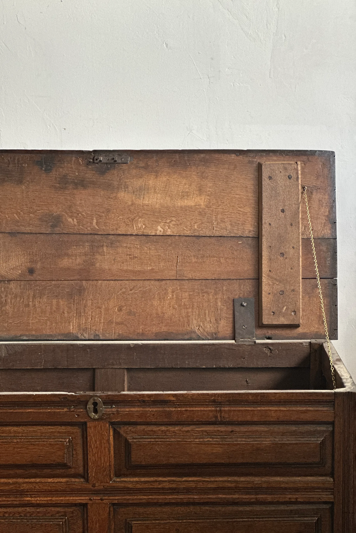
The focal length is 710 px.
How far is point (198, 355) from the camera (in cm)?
197.2
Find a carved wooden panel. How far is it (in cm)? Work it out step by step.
Pixel: (222, 450)
Edge pixels: (115, 450), (331, 450)
Size in pixels = 331 - 115 = 216 px
True size: about 47.5 cm
Distance from the camera = focal length * true size / size in pixels = 710 * 47.5 / 216 = 156.1 cm
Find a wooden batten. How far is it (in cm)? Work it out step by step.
Pixel: (279, 244)
Edge pixels: (279, 162), (281, 324)
Size in pixels = sqrt((281 - 279)^2 + (324 - 162)^2) = 162 px
True size: about 44.5 cm
Distance from the camera = focal length * true size / size in pixels = 710 * 44.5 / 162 = 195.0 cm
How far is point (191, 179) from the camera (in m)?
1.949
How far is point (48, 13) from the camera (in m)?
2.197
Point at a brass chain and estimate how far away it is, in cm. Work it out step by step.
Pixel: (319, 290)
Edge pixels: (303, 187), (333, 389)
Size in pixels = sqrt((333 - 303)^2 + (389 - 187)^2) = 204 px
True size: about 56.3 cm
Distance from the camera = focal length * true size / size in pixels = 710 * 56.3 / 204 = 195.9 cm
